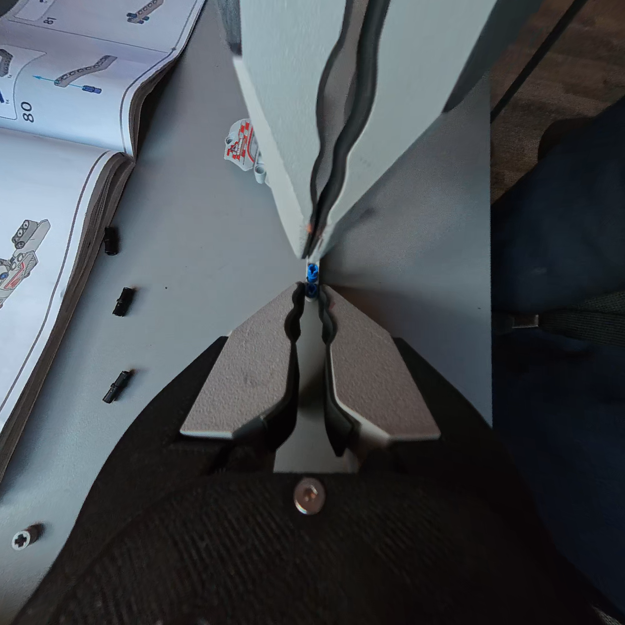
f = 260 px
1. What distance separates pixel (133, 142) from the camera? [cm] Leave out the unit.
16.3
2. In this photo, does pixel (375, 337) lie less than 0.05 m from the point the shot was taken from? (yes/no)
no
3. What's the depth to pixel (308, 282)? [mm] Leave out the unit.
141
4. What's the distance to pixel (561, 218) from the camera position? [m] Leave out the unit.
0.174
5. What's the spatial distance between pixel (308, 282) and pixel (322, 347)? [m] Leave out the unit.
0.038
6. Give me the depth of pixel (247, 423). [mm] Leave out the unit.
66
